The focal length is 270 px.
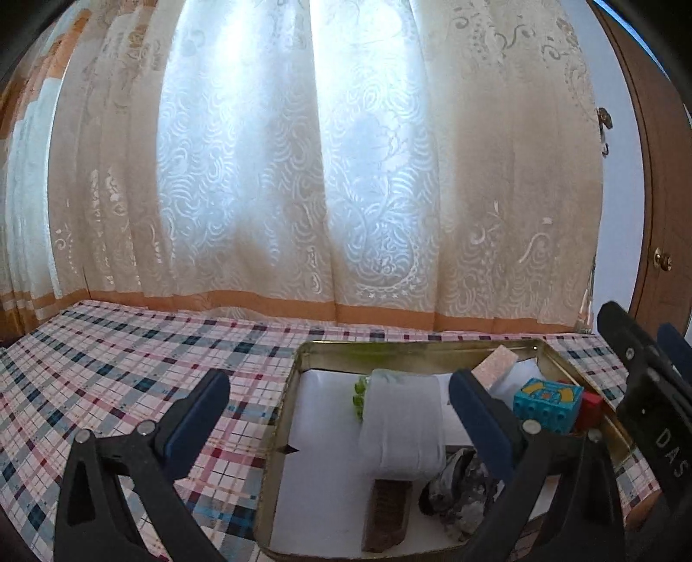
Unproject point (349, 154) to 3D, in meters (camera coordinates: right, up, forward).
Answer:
(0.014, 0.180, 0.302)

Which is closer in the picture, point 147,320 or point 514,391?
point 514,391

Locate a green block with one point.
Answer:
[360,396]

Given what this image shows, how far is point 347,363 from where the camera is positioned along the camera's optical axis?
260 mm

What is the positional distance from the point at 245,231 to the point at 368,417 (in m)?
0.318

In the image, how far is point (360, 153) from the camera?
29.8 centimetres

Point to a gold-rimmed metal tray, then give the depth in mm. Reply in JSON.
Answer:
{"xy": [277, 432], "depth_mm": 153}

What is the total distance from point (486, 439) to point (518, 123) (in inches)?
15.29

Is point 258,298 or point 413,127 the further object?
point 258,298

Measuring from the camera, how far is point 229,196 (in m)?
0.370

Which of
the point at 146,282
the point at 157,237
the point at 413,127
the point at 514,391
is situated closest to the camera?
the point at 514,391

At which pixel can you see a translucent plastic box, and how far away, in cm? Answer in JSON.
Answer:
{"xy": [402, 424], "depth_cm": 15.3}

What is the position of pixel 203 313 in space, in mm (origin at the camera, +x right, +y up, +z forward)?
(-227, -29, 402)

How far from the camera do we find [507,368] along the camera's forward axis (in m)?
0.210

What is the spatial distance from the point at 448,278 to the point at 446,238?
0.059 metres

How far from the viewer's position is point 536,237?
301 mm

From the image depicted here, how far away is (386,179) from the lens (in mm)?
302

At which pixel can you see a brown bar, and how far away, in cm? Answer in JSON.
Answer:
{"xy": [386, 514], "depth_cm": 11.4}

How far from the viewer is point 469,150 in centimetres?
28.3

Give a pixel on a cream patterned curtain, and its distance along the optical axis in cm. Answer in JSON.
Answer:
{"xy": [302, 172], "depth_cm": 30.1}

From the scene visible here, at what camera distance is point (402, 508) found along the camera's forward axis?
11.7 centimetres

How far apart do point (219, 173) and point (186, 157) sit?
0.062 metres

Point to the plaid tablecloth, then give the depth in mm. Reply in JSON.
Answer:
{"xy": [129, 368], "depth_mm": 249}
